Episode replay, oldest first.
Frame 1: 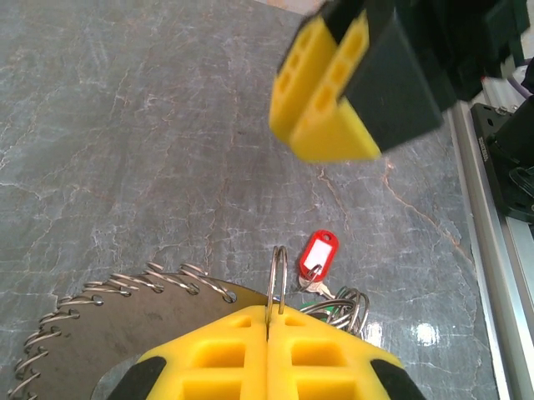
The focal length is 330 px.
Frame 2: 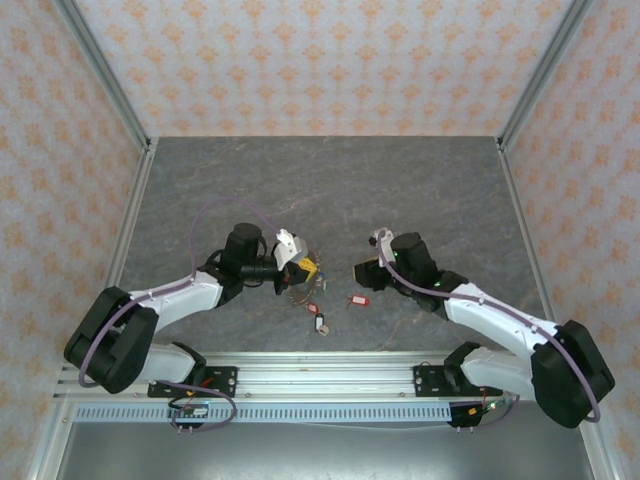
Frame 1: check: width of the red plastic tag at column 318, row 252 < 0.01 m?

no

